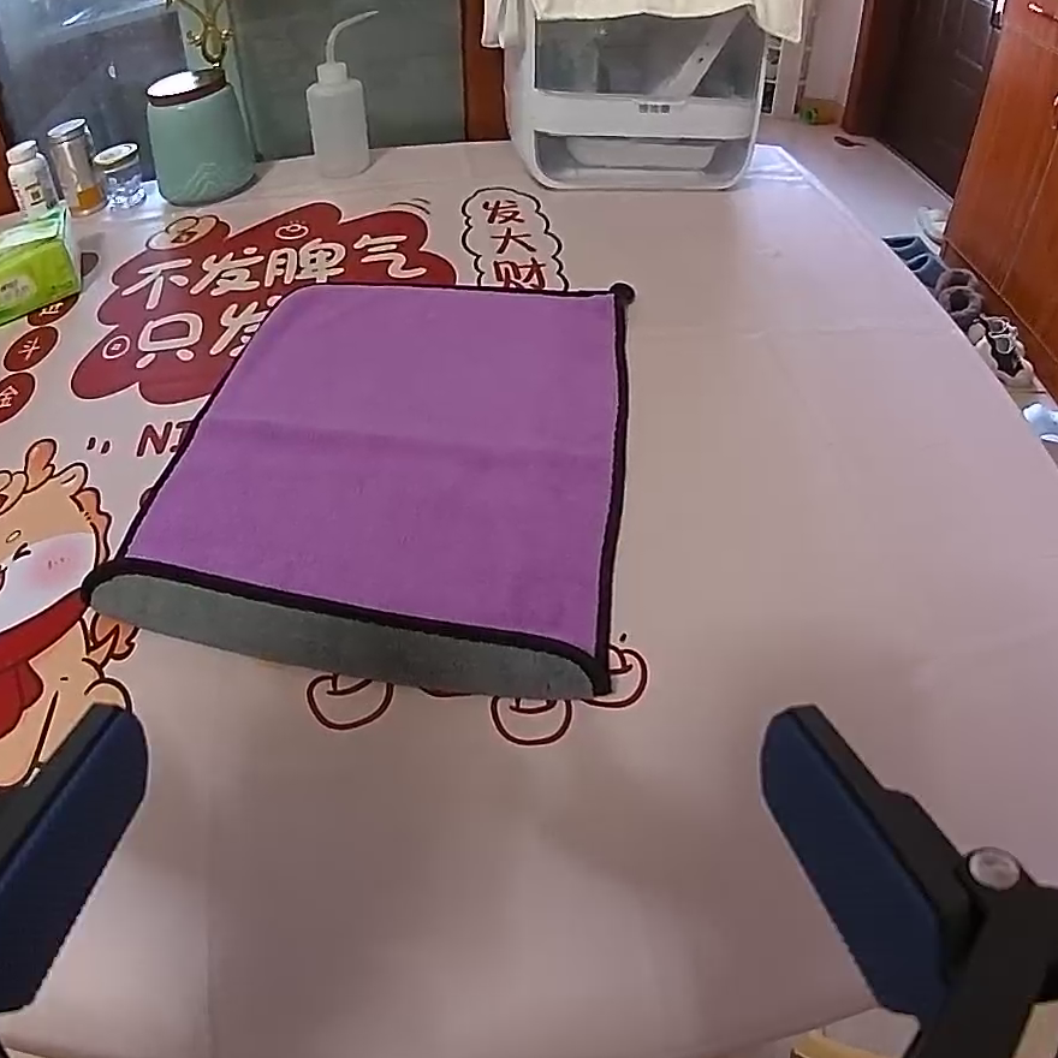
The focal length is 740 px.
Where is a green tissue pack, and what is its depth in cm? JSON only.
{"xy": [19, 267], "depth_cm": 58.7}
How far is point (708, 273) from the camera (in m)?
0.61
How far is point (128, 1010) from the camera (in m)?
0.26
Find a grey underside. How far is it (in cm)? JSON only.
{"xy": [354, 647], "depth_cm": 36.9}
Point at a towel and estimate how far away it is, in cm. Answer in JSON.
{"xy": [393, 495], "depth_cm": 44.9}
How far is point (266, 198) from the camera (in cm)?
73.9
